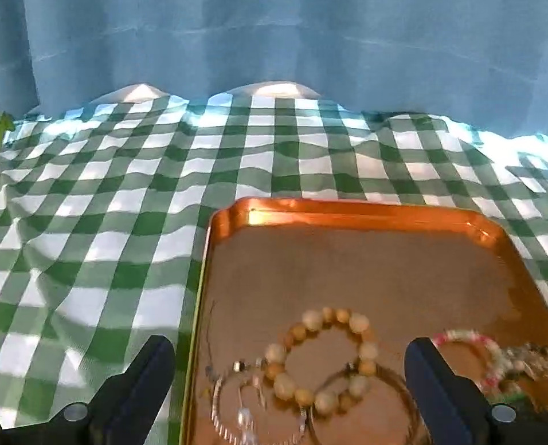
Question: Give me the depth of the copper tray at pixel [361, 224]. In cm, please.
Answer: 28.9 centimetres

Question: Give the 3D distance separating the checked tablecloth at pixel [18, 270] and pixel [293, 123]. In cm, please.
Answer: 34.4 centimetres

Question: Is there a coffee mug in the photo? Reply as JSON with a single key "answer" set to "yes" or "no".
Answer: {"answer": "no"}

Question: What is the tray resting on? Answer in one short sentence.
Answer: The tray is resting on a green and white checked cloth.

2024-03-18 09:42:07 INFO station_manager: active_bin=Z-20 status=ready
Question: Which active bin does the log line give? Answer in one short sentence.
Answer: The active bin is Z-20.

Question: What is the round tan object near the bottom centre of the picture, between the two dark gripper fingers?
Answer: A beaded bracelet

Question: Estimate how far the copper tray at pixel [361, 224] lies from pixel [525, 74] in the physical scene. In cm, please.
Answer: 32.6 centimetres

